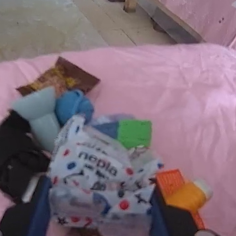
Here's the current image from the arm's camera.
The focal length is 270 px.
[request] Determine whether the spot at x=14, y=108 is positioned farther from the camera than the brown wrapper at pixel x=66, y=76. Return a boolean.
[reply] False
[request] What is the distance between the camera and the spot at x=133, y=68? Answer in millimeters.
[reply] 291 mm.
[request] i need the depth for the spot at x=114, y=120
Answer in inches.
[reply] 7.5 in.
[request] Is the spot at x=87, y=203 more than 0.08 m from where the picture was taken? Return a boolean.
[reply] True
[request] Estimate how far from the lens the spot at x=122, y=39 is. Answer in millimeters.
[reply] 1788 mm.
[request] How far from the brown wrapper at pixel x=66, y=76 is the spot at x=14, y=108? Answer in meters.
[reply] 0.073 m.
